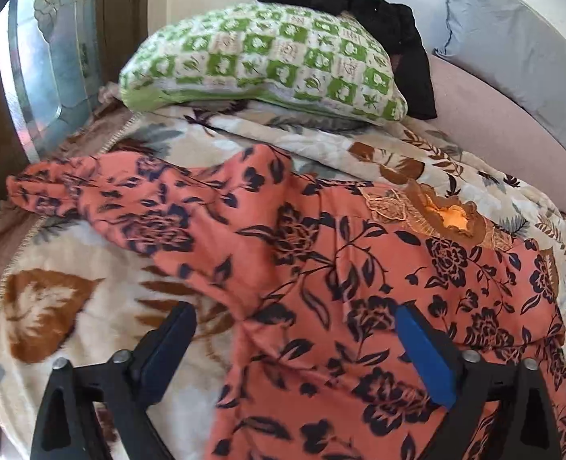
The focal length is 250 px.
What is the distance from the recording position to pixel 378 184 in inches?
11.32

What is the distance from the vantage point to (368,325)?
0.577 feet

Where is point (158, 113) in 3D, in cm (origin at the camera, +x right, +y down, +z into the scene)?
(-22.7, -20.9, 36.9)

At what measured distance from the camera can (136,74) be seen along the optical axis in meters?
0.289

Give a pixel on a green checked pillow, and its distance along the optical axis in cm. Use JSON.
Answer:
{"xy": [263, 62], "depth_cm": 30.1}

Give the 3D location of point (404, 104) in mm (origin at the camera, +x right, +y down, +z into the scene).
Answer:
(212, -224, 357)

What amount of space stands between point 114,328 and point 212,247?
106 mm

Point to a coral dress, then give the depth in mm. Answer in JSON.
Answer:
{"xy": [335, 280], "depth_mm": 204}

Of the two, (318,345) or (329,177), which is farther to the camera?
(329,177)

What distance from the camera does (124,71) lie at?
0.964 feet

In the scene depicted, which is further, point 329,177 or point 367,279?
point 329,177

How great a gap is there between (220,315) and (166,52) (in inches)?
14.89

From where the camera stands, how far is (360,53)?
300mm

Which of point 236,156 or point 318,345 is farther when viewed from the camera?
point 236,156

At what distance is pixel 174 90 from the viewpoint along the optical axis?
31.7 centimetres

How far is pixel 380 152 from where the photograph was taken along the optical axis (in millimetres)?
336

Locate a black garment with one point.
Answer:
[375,18]

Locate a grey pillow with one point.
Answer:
(512, 38)

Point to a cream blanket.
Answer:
(73, 292)

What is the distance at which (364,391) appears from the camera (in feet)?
0.428

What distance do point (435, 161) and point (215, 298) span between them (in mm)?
442

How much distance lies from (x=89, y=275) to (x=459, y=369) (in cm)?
26.8
